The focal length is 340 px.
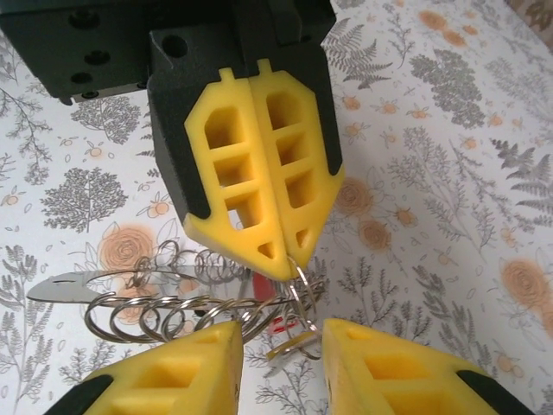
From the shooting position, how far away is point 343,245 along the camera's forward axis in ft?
0.943

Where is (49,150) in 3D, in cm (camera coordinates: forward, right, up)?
(28.7, -19.7, 4.9)

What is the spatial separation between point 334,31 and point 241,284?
1.104 feet

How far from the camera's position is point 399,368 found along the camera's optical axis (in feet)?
0.237

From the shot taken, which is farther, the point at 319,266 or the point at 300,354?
the point at 319,266

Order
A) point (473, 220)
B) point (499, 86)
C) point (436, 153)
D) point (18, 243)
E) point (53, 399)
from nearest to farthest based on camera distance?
point (53, 399)
point (18, 243)
point (473, 220)
point (436, 153)
point (499, 86)

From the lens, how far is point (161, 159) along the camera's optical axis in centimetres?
9.8

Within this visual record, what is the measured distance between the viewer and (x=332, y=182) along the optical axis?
10.8cm

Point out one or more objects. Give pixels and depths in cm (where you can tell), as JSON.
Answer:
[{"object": "red key", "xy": [278, 326]}, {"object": "keyring", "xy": [302, 289]}, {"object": "flat metal tag", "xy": [70, 286], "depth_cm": 24.0}]

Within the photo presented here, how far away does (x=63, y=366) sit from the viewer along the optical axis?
21.8cm

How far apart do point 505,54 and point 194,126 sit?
526mm

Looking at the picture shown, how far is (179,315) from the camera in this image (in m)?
0.241

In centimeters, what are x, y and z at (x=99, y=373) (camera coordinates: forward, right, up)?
(6.4, -3.5, -3.2)

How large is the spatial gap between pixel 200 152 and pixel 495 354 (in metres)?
0.291

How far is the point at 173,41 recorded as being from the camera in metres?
0.088

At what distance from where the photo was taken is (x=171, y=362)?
0.233 ft

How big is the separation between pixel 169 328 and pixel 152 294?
0.029 meters

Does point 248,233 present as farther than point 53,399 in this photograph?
No
